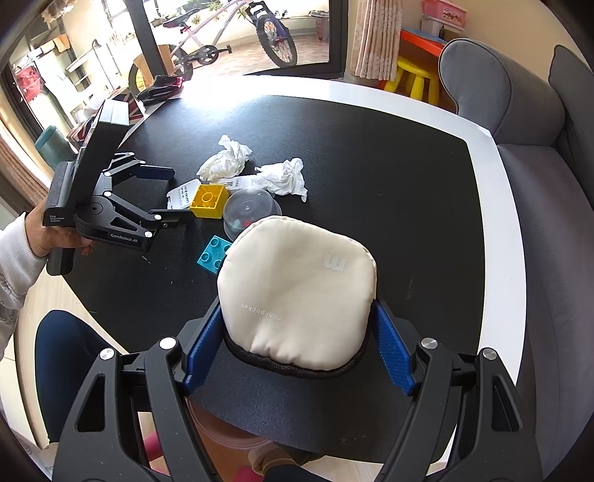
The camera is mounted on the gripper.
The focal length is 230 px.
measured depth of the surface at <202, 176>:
234 mm.
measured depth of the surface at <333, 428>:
138 mm.
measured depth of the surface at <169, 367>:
60 mm.
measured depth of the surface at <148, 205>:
258 mm.
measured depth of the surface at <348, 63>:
1089 mm.
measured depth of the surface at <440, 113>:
318 mm.
